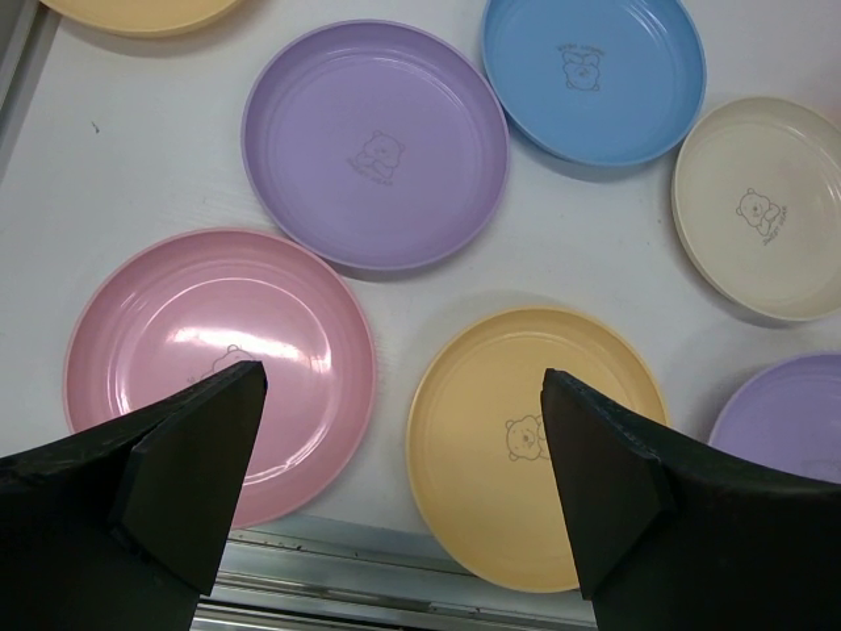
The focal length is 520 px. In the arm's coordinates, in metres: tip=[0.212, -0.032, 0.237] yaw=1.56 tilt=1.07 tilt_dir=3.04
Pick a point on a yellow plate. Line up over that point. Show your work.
Yellow plate: at (477, 454)
Where the gripper would land: (359, 398)
Error right in the picture ≈ 0.087 m
Error up in the picture ≈ -0.038 m
Picture right, in the arm's axes = (cos(yaw), sin(yaw)) = (cos(1.56), sin(1.56)) = (0.011, 1.000)
Picture up, in the arm's axes = (-sin(yaw), cos(yaw)) = (-1.000, 0.011)
Move = error right × picture right + error up × picture up = 0.087 × (0.011, 1.000) + (-0.038) × (-1.000, 0.011) = (0.039, 0.087) m
New position = tip + move = (0.212, -0.032) + (0.039, 0.087) = (0.251, 0.055) m
Distance to move = √(0.039² + 0.087²) = 0.095 m
Already lined up (within 0.02 m)? 0.095 ≥ 0.02, so no
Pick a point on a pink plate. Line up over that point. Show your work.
Pink plate: at (205, 301)
Where the gripper would land: (359, 398)
Error right in the picture ≈ -0.109 m
Error up in the picture ≈ 0.066 m
Picture right, in the arm's axes = (cos(yaw), sin(yaw)) = (cos(1.56), sin(1.56)) = (0.011, 1.000)
Picture up, in the arm's axes = (-sin(yaw), cos(yaw)) = (-1.000, 0.011)
Move = error right × picture right + error up × picture up = -0.109 × (0.011, 1.000) + 0.066 × (-1.000, 0.011) = (-0.067, -0.108) m
New position = tip + move = (0.212, -0.032) + (-0.067, -0.108) = (0.145, -0.140) m
Distance to move = √((-0.067)² + (-0.108)²) = 0.127 m
Already lined up (within 0.02 m)? 0.127 ≥ 0.02, so no
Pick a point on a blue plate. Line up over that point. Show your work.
Blue plate: at (599, 79)
Where the gripper would land: (359, 398)
Error right in the picture ≈ 0.199 m
Error up in the picture ≈ 0.277 m
Picture right, in the arm's axes = (cos(yaw), sin(yaw)) = (cos(1.56), sin(1.56)) = (0.011, 1.000)
Picture up, in the arm's axes = (-sin(yaw), cos(yaw)) = (-1.000, 0.011)
Move = error right × picture right + error up × picture up = 0.199 × (0.011, 1.000) + 0.277 × (-1.000, 0.011) = (-0.275, 0.202) m
New position = tip + move = (0.212, -0.032) + (-0.275, 0.202) = (-0.063, 0.170) m
Distance to move = √((-0.275)² + 0.202²) = 0.341 m
Already lined up (within 0.02 m)? 0.341 ≥ 0.02, so no
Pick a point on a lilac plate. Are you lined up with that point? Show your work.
Lilac plate: at (781, 421)
Where the gripper would land: (359, 398)
Error right in the picture ≈ 0.347 m
Error up in the picture ≈ -0.013 m
Picture right, in the arm's axes = (cos(yaw), sin(yaw)) = (cos(1.56), sin(1.56)) = (0.011, 1.000)
Picture up, in the arm's axes = (-sin(yaw), cos(yaw)) = (-1.000, 0.011)
Move = error right × picture right + error up × picture up = 0.347 × (0.011, 1.000) + (-0.013) × (-1.000, 0.011) = (0.017, 0.347) m
New position = tip + move = (0.212, -0.032) + (0.017, 0.347) = (0.229, 0.315) m
Distance to move = √(0.017² + 0.347²) = 0.347 m
Lined up (within 0.02 m)? 0.347 ≥ 0.02, so no
